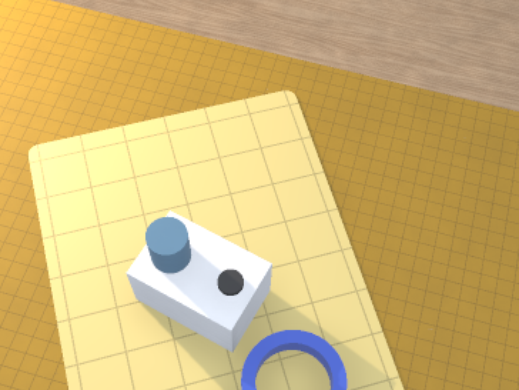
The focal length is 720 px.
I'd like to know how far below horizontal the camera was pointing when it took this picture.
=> 61 degrees
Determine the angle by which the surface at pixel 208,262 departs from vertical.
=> 90 degrees
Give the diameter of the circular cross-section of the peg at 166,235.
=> 4 cm
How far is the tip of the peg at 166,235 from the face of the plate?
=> 4 cm
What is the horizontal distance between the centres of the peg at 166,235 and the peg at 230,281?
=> 7 cm
